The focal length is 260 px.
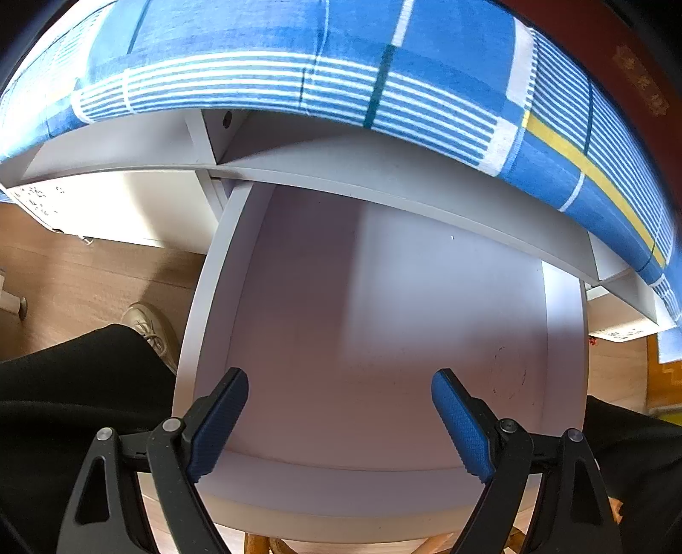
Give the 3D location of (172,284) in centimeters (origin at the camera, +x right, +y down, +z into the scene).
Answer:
(-29.9, -1.4, 40.2)

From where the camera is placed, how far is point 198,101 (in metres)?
0.061

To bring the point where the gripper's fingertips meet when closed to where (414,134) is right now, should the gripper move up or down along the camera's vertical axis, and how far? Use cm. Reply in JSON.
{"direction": "up", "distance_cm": 8.2}

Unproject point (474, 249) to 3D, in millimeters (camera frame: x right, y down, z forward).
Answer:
(179, -57, 310)

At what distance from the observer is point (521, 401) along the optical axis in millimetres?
262

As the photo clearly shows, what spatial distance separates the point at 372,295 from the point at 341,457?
17.3 centimetres

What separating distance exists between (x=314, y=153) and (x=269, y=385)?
0.215 metres

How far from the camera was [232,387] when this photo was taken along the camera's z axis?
9.0 centimetres

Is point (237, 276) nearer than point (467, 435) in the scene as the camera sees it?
No

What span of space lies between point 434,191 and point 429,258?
109 mm

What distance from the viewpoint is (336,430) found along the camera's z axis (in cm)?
23.3

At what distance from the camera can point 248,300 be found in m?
0.256

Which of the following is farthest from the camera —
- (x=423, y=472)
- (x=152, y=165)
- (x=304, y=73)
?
(x=423, y=472)

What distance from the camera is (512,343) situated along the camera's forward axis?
281 mm

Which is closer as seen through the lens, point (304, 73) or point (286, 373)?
point (304, 73)

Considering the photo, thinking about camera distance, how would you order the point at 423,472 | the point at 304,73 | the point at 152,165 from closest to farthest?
the point at 304,73 < the point at 152,165 < the point at 423,472

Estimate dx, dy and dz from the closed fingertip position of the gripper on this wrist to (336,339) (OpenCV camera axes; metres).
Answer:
(-0.002, 0.012, 0.127)

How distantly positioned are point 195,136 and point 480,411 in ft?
0.769

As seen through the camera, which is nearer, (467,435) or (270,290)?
(467,435)

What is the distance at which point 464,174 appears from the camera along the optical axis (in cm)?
21.4

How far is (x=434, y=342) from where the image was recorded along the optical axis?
10.59 inches

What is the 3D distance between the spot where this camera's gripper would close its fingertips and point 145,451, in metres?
0.099

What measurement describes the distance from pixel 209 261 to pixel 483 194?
25.3cm

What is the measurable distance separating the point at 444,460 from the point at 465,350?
0.132m

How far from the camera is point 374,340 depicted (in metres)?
0.262

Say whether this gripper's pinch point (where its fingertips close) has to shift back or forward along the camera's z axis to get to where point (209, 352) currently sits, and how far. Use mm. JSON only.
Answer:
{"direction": "forward", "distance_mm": 59}

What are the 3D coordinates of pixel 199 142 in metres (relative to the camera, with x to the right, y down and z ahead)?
(-0.106, -0.114, 0.154)
